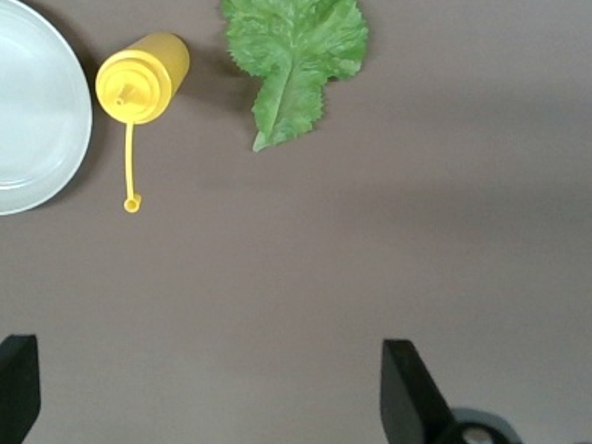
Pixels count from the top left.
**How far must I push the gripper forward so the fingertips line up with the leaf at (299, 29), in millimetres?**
330

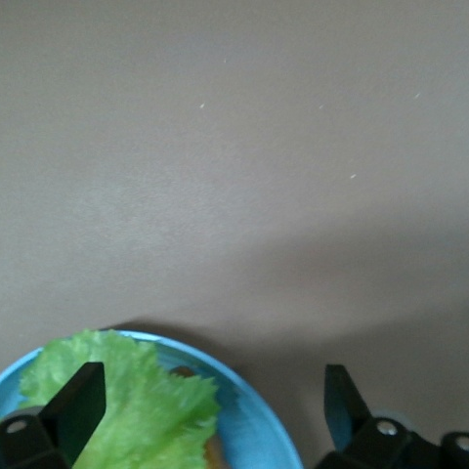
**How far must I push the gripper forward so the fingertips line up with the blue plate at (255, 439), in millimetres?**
32

